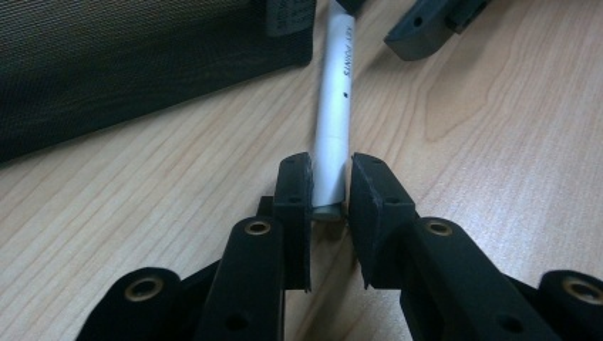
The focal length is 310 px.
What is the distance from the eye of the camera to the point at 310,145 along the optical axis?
4.68 inches

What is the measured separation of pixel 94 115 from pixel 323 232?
9.9 cm

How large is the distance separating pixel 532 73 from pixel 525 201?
63mm

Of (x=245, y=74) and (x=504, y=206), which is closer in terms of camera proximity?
(x=504, y=206)

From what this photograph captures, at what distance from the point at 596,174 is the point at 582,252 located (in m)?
0.03

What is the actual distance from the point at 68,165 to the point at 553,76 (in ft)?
0.68

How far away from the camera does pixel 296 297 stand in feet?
0.32

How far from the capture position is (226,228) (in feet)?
0.36

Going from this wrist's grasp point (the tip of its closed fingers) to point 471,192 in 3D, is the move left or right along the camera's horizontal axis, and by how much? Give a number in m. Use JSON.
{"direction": "right", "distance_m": 0.052}

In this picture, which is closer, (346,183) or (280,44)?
(346,183)

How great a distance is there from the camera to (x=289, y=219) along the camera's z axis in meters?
0.07

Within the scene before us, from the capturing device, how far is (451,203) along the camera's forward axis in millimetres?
110

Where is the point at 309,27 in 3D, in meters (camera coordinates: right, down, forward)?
(0.003, -0.057, 0.122)

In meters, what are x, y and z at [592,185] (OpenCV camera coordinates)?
(0.106, 0.005, 0.112)

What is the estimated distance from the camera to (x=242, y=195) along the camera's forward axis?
11.5cm

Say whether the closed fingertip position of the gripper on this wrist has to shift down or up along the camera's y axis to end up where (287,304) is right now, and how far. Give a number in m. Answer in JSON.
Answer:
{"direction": "down", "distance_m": 0.035}

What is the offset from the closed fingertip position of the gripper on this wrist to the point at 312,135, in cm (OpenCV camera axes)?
(-0.5, -2.2, 1.1)

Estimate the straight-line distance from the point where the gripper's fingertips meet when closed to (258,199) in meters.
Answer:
0.03

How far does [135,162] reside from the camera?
0.400 feet

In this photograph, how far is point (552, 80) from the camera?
0.13m

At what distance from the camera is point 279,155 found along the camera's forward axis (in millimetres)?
121

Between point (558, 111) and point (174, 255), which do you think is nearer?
point (174, 255)

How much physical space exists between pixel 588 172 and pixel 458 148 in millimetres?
47

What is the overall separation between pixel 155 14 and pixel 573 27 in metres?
0.18

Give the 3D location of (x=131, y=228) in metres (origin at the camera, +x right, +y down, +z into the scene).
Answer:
(-0.061, 0.021, 0.110)
